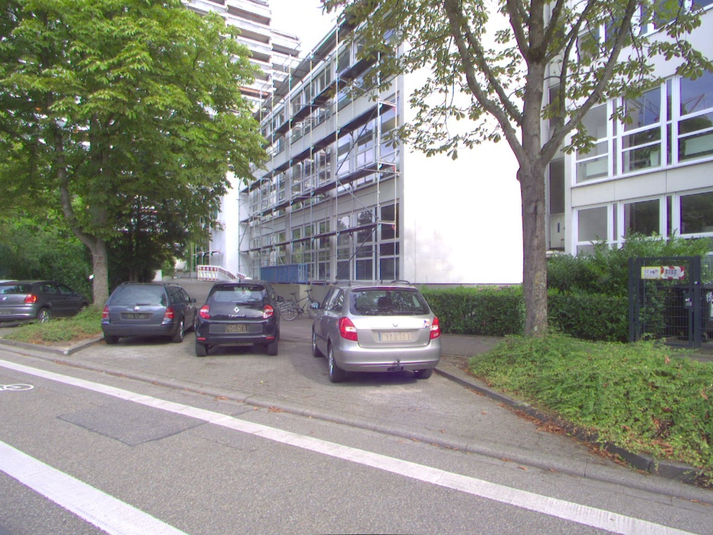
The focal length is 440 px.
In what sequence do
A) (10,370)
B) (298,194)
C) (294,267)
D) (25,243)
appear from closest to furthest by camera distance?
(10,370) < (294,267) < (298,194) < (25,243)

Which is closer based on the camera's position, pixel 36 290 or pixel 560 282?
pixel 560 282

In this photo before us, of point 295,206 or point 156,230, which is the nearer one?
point 156,230

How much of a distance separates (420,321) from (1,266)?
101ft

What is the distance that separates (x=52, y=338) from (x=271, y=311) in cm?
551

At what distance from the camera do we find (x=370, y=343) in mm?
5995

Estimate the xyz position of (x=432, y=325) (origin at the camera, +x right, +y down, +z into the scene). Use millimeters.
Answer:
(1084, 800, 6217)

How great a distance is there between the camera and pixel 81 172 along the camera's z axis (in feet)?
53.3

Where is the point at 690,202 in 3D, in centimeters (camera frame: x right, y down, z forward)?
(1247, -233, 1610)

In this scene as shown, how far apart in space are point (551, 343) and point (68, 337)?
1072 centimetres

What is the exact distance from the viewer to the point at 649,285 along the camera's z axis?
1023 cm

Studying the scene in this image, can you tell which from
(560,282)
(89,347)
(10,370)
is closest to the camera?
(10,370)

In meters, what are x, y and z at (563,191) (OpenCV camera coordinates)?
(10.27, -3.64, 21.51)

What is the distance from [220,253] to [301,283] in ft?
38.0

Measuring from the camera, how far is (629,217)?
1936 cm

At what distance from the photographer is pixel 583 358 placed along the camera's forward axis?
5329 millimetres

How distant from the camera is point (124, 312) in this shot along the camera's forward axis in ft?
31.7

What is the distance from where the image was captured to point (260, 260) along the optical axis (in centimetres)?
2965

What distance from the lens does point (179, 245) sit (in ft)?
75.4

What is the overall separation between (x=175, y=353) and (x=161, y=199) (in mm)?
11464

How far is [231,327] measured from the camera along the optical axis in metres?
8.76

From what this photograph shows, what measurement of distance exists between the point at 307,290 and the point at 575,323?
38.6ft

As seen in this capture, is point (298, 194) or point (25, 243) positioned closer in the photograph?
point (298, 194)
